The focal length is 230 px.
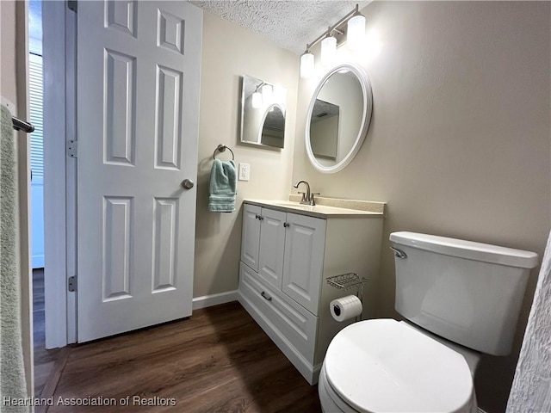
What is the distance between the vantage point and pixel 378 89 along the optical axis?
1.34m

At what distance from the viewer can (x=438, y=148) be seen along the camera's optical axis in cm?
108

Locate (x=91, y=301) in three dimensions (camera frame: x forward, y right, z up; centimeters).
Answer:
(127, -102, -53)

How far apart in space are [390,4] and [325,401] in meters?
1.87

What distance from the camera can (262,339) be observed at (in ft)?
4.62

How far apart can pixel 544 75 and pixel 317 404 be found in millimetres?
1550

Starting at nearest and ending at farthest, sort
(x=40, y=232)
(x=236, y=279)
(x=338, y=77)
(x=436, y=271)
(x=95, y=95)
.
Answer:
(x=436, y=271) → (x=95, y=95) → (x=338, y=77) → (x=236, y=279) → (x=40, y=232)

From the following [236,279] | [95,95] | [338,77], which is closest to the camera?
[95,95]

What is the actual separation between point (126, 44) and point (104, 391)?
171cm

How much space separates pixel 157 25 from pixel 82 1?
0.34 m

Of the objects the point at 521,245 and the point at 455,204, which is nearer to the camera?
the point at 521,245

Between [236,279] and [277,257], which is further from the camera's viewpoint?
[236,279]

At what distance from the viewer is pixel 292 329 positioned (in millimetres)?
1244

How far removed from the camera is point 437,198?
42.4 inches

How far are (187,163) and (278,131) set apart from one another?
2.67ft

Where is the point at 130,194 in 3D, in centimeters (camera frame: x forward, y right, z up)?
(131, -83, 7)

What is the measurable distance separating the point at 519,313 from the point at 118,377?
169 cm

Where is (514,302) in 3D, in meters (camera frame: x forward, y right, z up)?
(0.75, 0.79, -0.32)

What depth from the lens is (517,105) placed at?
0.86 m

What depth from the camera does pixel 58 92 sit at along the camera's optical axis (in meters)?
1.13

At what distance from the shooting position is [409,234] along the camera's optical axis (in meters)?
1.02

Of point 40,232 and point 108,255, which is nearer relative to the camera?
point 108,255

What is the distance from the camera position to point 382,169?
4.28 feet
